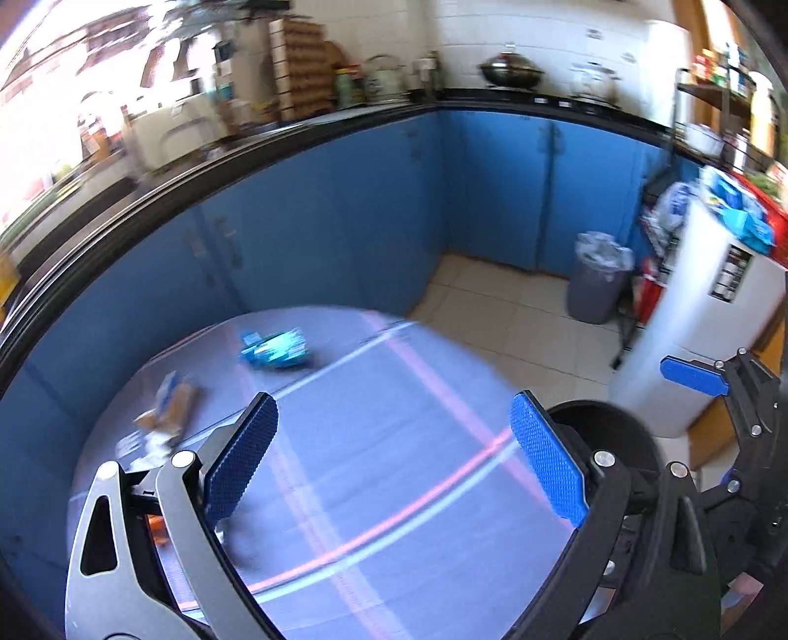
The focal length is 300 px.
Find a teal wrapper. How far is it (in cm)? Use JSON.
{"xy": [276, 348], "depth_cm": 30.1}
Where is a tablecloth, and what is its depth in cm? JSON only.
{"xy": [374, 472], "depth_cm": 22.2}
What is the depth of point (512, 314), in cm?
118.8
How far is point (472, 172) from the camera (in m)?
1.185
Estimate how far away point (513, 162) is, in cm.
105.7
